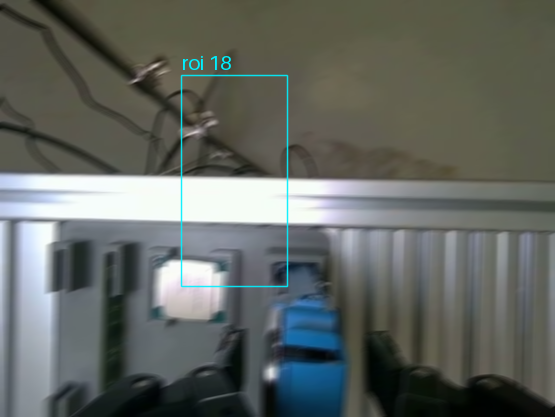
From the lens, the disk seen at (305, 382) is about 10.2 cm away.
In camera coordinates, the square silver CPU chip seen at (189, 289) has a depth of 24.2 cm.
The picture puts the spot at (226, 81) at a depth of 111.6 cm.
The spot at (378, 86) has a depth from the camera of 111.0 cm.
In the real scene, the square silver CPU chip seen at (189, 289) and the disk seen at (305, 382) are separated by 15.7 cm, point to point.
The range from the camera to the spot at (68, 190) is 26.5 cm.
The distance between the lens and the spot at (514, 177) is 109.1 cm.
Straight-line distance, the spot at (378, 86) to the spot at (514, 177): 52.9 cm.
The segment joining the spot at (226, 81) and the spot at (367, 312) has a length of 102.0 cm.
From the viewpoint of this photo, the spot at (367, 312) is 26.1 cm away.
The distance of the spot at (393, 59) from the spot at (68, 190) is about 111.9 cm.
